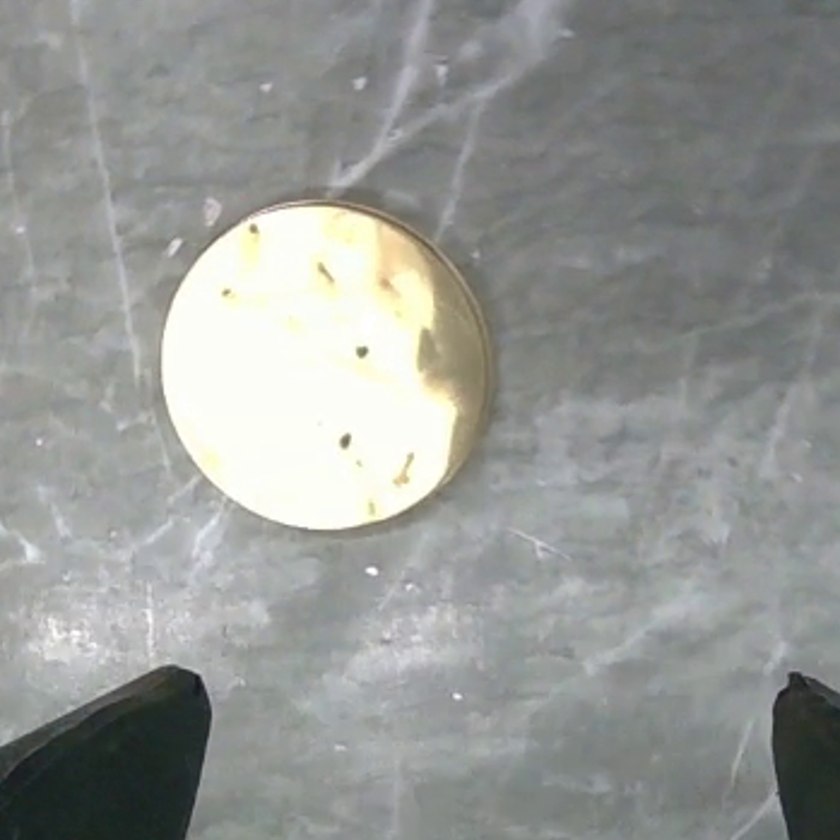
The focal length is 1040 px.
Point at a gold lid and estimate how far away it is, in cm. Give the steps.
Location: (326, 364)
Opposite edges: (185, 273), (465, 460)
Apparent size = sqrt((465 - 185)^2 + (460 - 273)^2) = 337 px
True size ≈ 8.4 cm
Depth = focal length * true size / apparent size = 1040 * 8.4 / 337 = 25.9 cm
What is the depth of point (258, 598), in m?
0.29
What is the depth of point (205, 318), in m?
0.26
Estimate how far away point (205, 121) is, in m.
0.26
